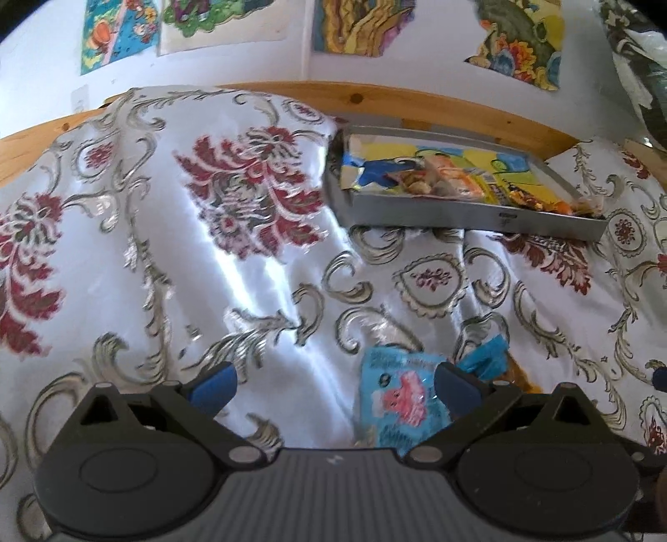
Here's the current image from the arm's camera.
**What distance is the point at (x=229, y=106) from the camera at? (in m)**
Around 0.310 m.

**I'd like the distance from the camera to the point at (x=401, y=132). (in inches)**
Depth: 18.1 in.

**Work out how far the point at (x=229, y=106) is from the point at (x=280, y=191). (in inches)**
~5.8 in

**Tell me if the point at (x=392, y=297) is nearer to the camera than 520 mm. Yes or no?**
Yes.

